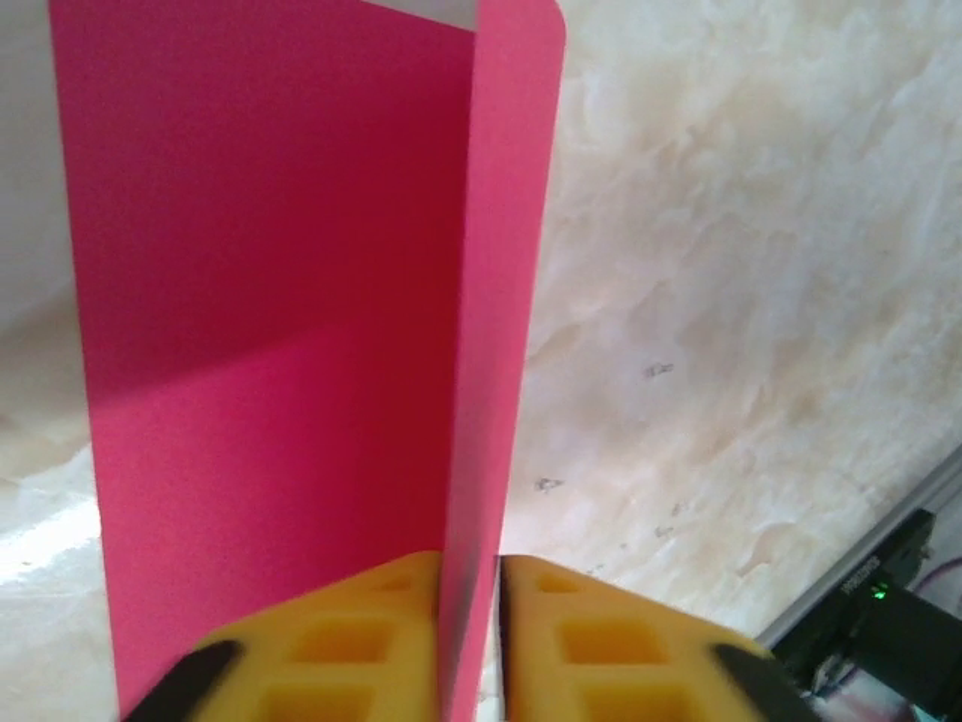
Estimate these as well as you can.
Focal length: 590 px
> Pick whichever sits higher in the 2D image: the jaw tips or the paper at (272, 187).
The paper at (272, 187).
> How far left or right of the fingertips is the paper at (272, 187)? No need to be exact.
Left: 37 millimeters.
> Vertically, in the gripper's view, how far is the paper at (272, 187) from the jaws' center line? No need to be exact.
Up: 54 millimeters.
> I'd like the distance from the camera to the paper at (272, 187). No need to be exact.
106 millimeters.
